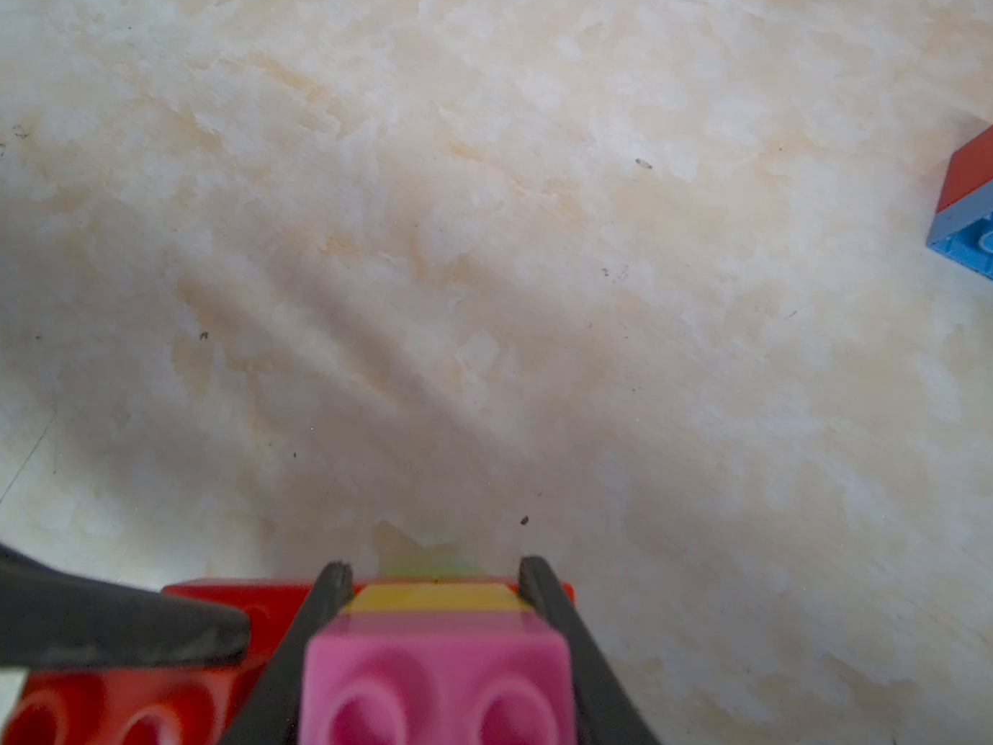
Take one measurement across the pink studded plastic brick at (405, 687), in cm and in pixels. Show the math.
Real size ~ 3.1 cm
Edges: (302, 687), (571, 687)
Size in the image = 571 - 302 = 269 px
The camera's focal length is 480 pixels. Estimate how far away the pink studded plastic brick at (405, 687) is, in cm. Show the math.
Depth = focal length * real size / size in the image = 480 * 3.1 / 269 = 5.5 cm
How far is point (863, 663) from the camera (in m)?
0.156
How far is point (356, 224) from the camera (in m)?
0.215
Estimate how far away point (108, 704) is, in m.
0.066
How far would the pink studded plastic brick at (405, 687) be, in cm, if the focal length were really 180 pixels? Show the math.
Depth = focal length * real size / size in the image = 180 * 3.1 / 269 = 2.1 cm
